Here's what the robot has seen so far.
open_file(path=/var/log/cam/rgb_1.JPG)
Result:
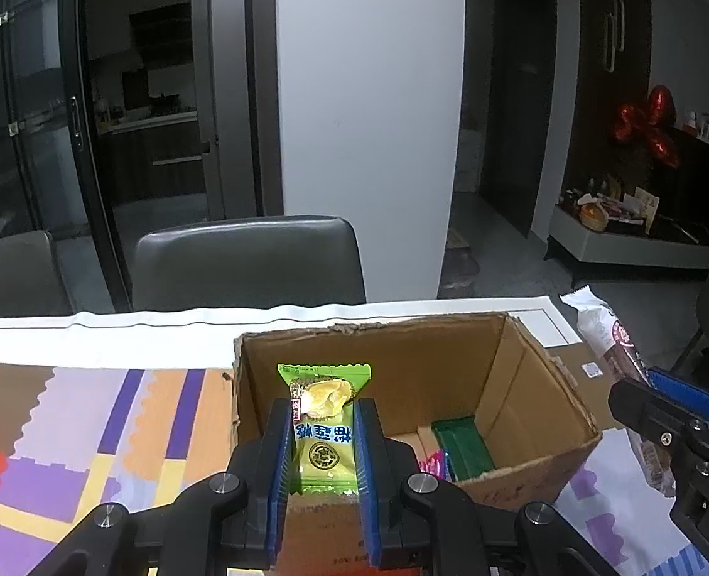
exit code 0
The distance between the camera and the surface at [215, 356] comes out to 48 cm.
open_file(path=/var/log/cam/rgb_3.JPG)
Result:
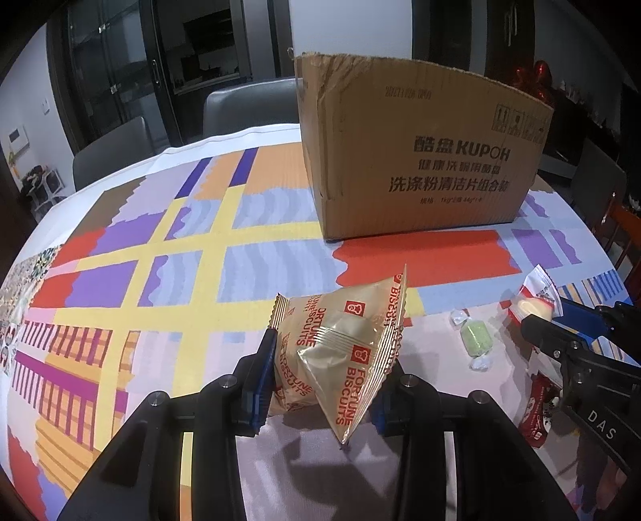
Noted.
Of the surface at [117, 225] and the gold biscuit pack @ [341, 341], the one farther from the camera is the surface at [117, 225].
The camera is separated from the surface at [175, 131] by 112 cm.
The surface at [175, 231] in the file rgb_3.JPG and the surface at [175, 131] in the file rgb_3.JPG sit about 137 cm from each other.
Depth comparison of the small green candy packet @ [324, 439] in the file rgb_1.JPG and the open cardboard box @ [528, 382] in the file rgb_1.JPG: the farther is the open cardboard box.
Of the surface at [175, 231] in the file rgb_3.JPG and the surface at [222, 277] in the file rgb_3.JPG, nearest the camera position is the surface at [222, 277] in the file rgb_3.JPG.
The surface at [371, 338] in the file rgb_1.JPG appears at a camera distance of 31 cm.
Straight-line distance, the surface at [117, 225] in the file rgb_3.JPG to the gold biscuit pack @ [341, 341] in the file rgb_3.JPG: 38 cm.
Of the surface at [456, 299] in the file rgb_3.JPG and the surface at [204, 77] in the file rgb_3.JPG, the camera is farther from the surface at [204, 77] in the file rgb_3.JPG.
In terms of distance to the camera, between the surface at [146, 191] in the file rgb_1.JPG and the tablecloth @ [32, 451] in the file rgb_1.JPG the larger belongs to the surface at [146, 191] in the file rgb_1.JPG.
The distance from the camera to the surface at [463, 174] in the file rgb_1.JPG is 338 cm.
